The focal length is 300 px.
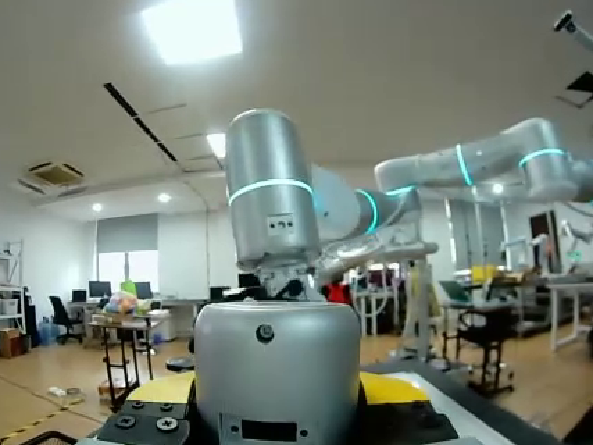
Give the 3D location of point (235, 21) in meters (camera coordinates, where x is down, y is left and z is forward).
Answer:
(-1.310, 0.371, 1.551)

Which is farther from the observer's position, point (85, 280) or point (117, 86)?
point (85, 280)

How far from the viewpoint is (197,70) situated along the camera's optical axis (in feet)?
6.66

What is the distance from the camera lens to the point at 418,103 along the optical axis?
8.634ft

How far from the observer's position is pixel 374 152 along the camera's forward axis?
3745 millimetres

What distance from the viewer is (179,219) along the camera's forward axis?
4.89 metres

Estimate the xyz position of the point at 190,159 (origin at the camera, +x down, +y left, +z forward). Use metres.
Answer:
(-0.845, 1.361, 3.609)

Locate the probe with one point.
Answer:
(277, 420)

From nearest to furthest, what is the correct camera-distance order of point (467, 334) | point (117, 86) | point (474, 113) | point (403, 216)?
1. point (403, 216)
2. point (117, 86)
3. point (467, 334)
4. point (474, 113)

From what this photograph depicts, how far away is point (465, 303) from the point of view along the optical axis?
2.01m

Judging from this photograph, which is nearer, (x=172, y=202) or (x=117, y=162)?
(x=117, y=162)

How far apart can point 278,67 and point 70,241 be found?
488.8 centimetres

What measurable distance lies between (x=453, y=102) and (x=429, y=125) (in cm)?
52.2

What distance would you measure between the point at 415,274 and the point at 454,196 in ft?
9.80

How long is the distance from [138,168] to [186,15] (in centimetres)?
269.2

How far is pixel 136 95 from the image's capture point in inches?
84.07

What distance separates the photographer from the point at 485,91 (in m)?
2.27

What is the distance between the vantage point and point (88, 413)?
1.46m
